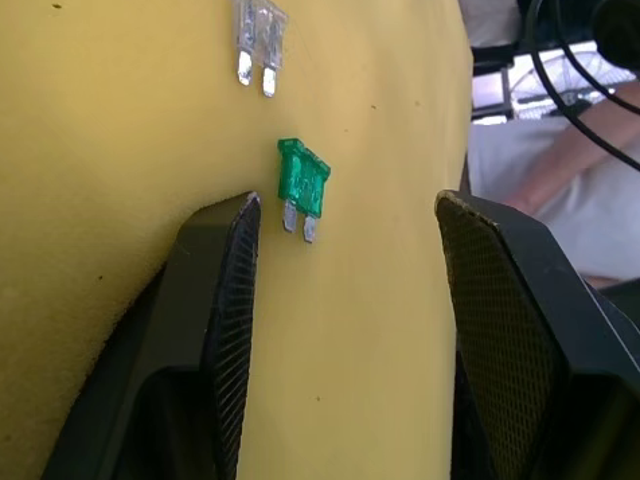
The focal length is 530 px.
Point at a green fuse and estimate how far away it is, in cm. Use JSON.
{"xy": [305, 174], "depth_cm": 12.5}
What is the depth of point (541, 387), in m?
0.06
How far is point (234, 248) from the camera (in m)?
0.07
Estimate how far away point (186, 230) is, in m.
0.08
